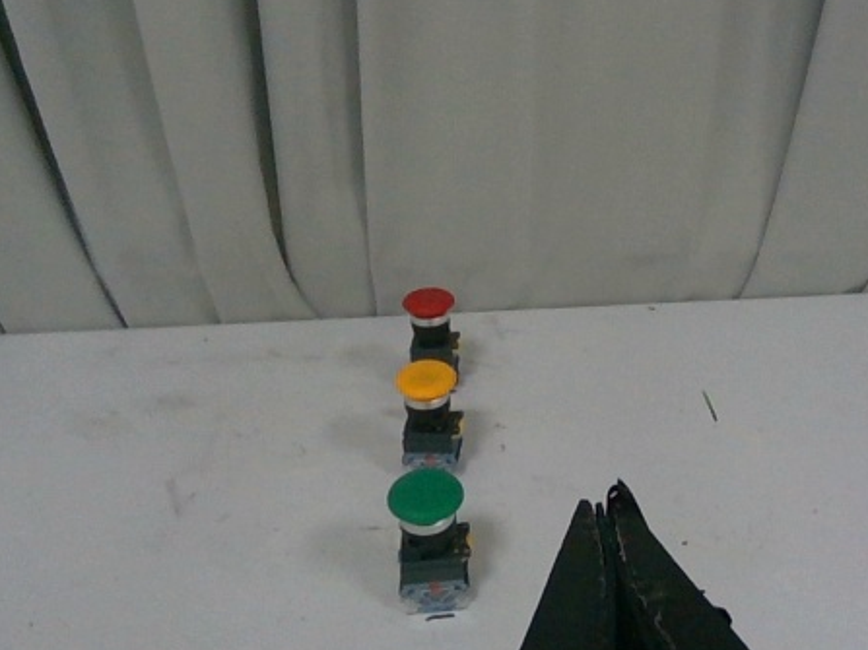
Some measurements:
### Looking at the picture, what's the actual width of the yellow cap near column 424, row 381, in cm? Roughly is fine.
About 4 centimetres across.

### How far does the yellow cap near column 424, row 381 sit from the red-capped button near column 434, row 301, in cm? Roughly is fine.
About 10 centimetres apart.

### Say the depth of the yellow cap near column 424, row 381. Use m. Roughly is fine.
0.48 metres, roughly.

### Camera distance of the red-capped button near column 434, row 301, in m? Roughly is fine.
Maybe 0.57 metres.

